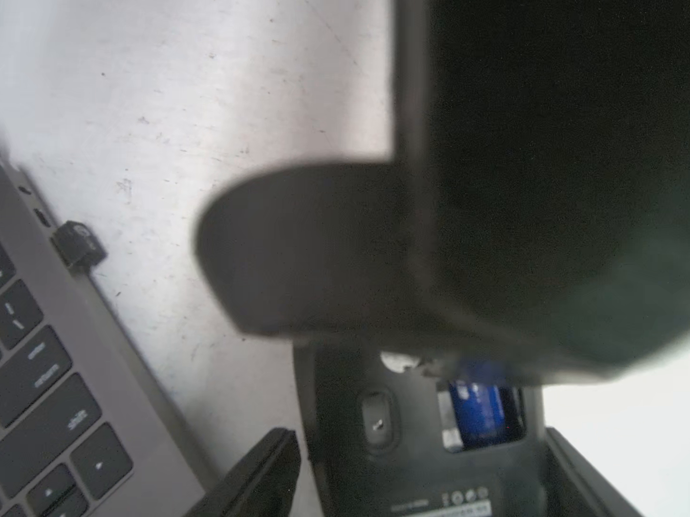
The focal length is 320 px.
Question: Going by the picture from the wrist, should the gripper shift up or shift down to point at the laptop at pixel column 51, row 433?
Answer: down

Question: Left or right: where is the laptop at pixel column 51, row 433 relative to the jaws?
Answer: left

